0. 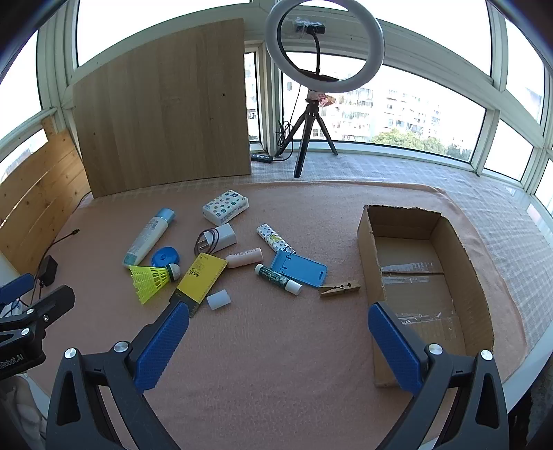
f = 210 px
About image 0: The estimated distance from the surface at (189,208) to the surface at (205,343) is 290 millimeters.
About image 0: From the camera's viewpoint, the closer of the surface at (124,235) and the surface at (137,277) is the surface at (137,277).
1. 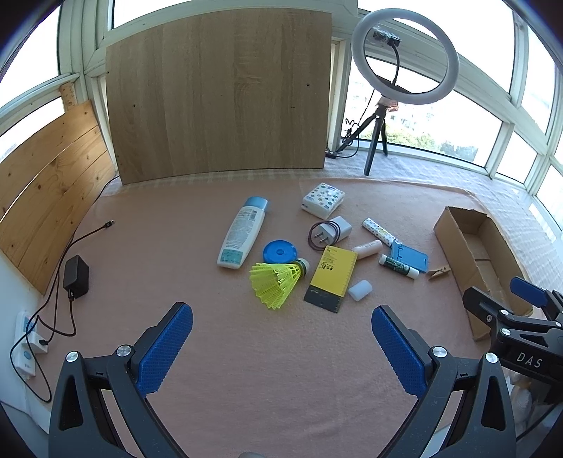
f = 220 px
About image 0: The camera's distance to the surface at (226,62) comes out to 341 millimeters.
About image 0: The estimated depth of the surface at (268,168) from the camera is 536 millimeters.
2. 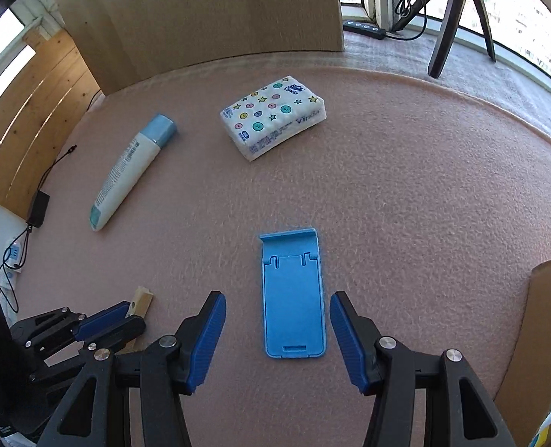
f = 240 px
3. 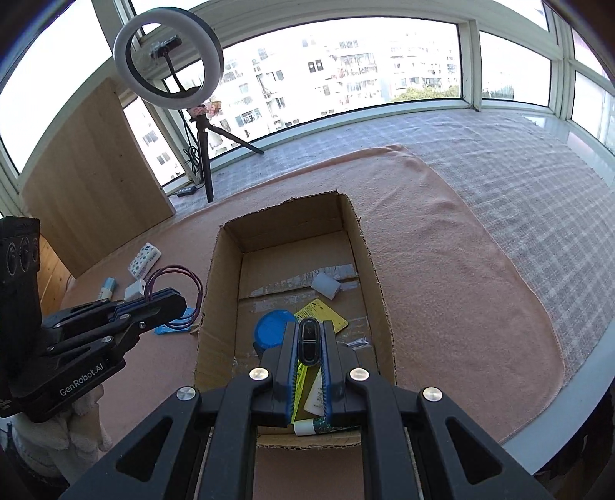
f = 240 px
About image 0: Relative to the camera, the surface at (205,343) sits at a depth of 235 millimeters.
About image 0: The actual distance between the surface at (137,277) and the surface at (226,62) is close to 463 millimeters.
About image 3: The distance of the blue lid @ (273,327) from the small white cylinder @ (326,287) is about 72 millimeters.
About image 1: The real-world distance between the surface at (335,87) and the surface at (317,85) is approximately 106 millimeters.
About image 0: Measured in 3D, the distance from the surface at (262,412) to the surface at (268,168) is 520 millimeters.
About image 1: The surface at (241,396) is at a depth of 192 millimeters.
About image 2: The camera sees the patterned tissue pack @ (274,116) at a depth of 161 millimeters.
